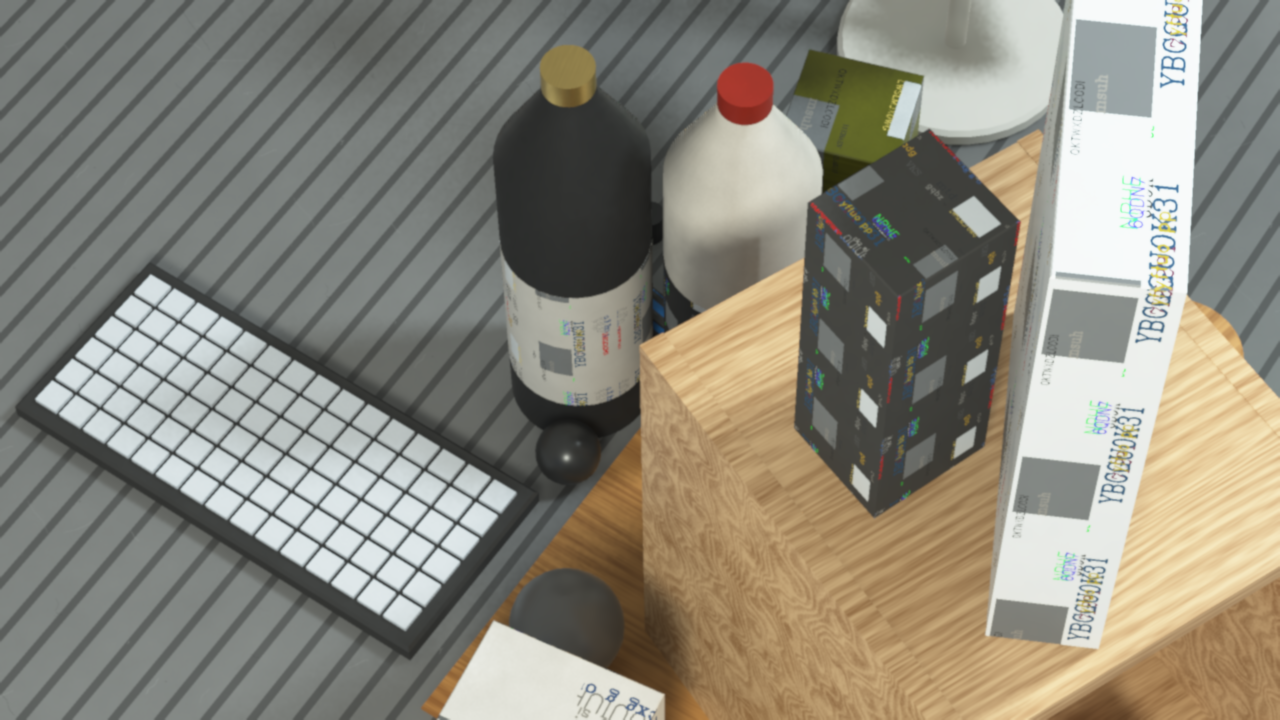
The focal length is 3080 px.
Seen from the camera, the spot at (707, 659) lies at a depth of 5.6 feet.
The scene depth at the bottle at (575, 248) is 5.6 feet.
As for the keyboard at (279, 458) and the spot at (947, 506), the farther away is the keyboard at (279, 458).
Seen from the camera, the ball at (571, 614) lies at a depth of 5.7 feet.
The camera is separated from the box at (902, 320) by 4.4 feet.
Looking through the camera, the spot at (1062, 717) is about 5.8 feet away.
Measured in 3D, the distance from the box at (902, 320) to the bottle at (575, 248) is 1.3 feet.
Looking through the camera, the spot at (994, 526) is about 4.9 feet away.
